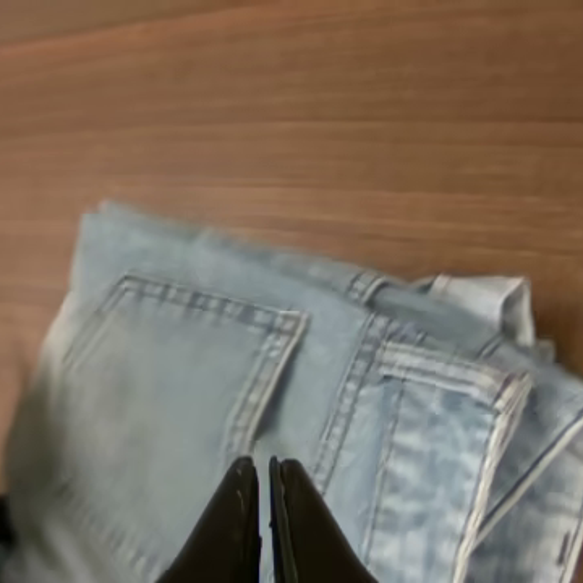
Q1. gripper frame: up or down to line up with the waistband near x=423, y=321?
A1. Go down.

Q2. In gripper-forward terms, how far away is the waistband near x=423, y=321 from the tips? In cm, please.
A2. Roughly 11.7 centimetres.

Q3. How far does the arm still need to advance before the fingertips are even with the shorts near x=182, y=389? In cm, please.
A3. Roughly 14.7 centimetres.

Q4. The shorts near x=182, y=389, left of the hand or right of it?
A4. For the shorts near x=182, y=389, it's left.

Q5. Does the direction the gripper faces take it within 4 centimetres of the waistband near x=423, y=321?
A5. no

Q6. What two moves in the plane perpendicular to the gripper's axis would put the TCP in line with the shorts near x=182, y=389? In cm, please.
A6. You'd move 4.8 centimetres to the left and 8.4 centimetres down.

